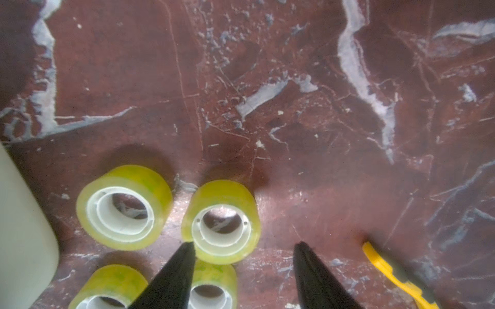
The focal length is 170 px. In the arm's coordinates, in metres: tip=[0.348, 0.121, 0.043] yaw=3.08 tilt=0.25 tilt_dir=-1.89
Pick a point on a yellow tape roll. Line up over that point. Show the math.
Yellow tape roll: pixel (124, 233)
Where the gripper would land: (243, 232)
Gap right in the image ≈ -0.072 m
Gap up in the image ≈ 0.002 m
Image right, in the arm's axes = (cos(yaw), sin(yaw)) = (cos(3.08), sin(3.08)) = (-0.998, 0.062)
Image up, in the arm's axes = (-sin(yaw), cos(yaw)) = (-0.062, -0.998)
Move = gap right × image right + gap up × image up = -0.072 × (-0.998, 0.062) + 0.002 × (-0.062, -0.998) = (0.072, -0.006) m
New position = tip + move = (0.348, 0.121) + (0.072, -0.006) = (0.420, 0.115) m
Length of the move = √(0.072² + (-0.006)²) = 0.072 m
Lined up before the move (within 0.02 m)? 0.072 ≥ 0.02, so no
